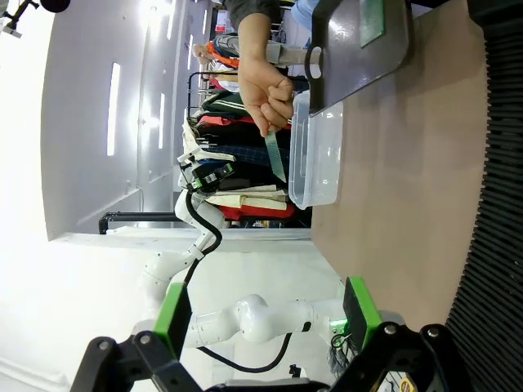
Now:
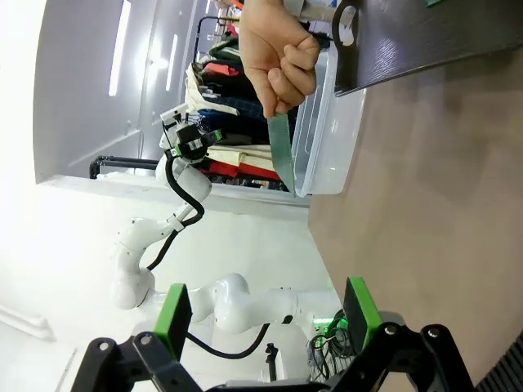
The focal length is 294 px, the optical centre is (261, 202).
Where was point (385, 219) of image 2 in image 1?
[371, 208]
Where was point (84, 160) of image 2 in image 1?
[92, 218]
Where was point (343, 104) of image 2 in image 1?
[326, 130]
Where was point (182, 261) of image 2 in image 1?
[197, 304]
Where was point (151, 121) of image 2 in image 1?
[148, 179]
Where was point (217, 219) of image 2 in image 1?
[227, 259]
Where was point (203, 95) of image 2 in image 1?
[200, 147]
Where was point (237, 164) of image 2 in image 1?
[239, 206]
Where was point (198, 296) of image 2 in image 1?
[223, 317]
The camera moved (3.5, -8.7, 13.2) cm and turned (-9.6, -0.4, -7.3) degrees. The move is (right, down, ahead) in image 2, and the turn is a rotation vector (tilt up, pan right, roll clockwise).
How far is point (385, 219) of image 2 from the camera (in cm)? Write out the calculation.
Match in image 1: (371, 208)
Lens distortion: too large to triangulate
Depth ≈ 46.7 cm
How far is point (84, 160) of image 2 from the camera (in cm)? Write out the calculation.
Match in image 1: (92, 218)
Lens distortion: too large to triangulate
Depth ≈ 251.3 cm
